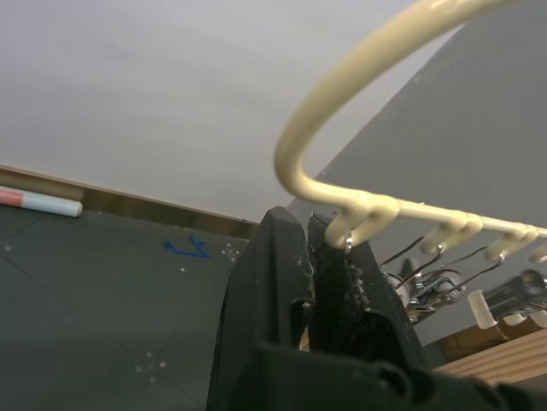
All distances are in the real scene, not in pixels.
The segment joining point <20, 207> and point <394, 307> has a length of 1008 millimeters.
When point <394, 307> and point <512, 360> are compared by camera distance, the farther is point <512, 360>.
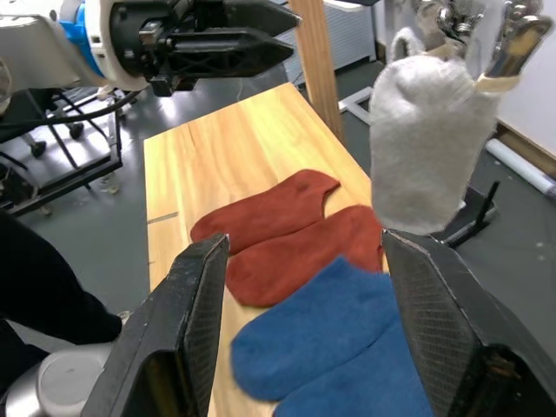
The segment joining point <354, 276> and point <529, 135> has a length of 1072 millimeters.
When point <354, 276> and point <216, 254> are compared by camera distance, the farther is point <354, 276>.
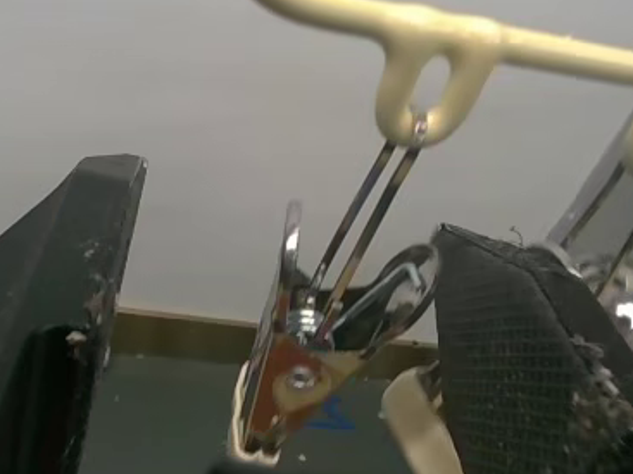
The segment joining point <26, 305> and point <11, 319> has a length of 2 millimeters.
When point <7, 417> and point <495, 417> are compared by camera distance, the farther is point <495, 417>.
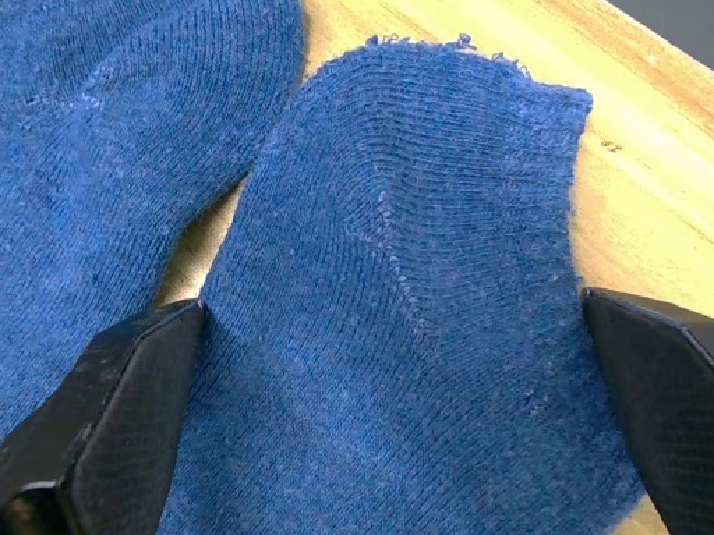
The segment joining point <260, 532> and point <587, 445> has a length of 58 millimeters.
